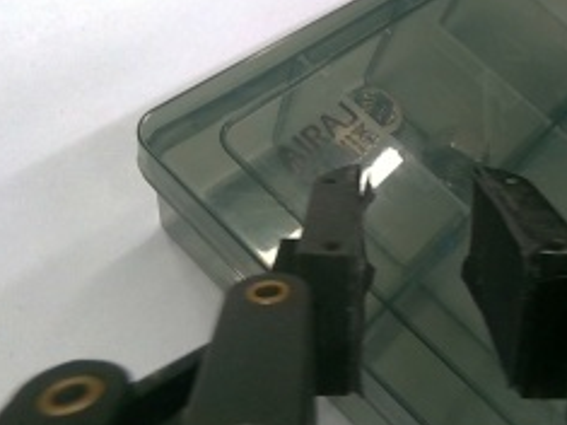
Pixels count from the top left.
point x=32, y=13 range from camera = 188 mm
estimated depth of point x=215, y=49 = 195 mm
point x=300, y=39/point x=348, y=358 closer to camera = point x=348, y=358
camera depth of point x=228, y=18 = 204 mm
